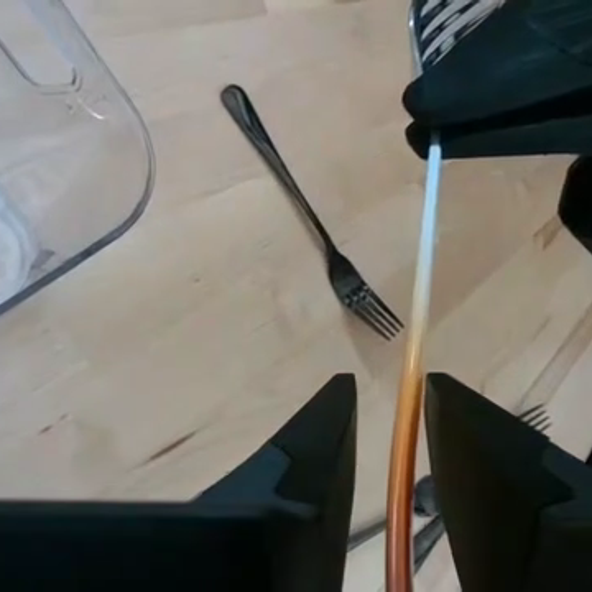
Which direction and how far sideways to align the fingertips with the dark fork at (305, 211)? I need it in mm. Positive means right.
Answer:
-32
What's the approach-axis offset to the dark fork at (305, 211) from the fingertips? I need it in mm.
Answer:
226
